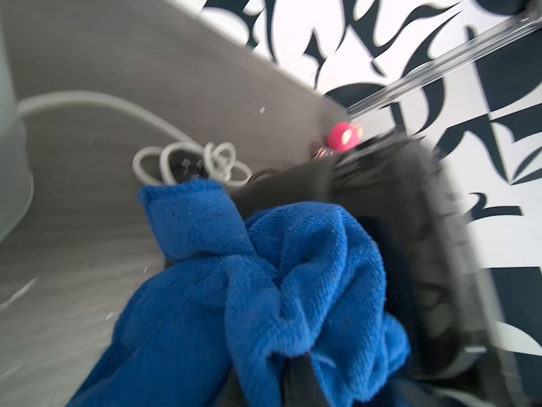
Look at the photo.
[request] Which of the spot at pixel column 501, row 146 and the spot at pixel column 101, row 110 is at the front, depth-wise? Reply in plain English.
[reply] It's the spot at pixel column 101, row 110.
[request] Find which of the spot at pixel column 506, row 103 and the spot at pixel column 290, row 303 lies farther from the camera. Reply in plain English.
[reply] I'd go with the spot at pixel column 506, row 103.
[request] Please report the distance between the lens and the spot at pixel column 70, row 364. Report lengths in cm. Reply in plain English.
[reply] 17.3 centimeters.
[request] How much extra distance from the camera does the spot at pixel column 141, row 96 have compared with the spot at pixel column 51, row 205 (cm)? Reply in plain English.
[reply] About 6.9 centimeters further away.
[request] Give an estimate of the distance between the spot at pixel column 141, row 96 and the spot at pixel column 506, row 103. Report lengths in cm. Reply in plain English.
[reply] Best guess: 74.4 centimeters.
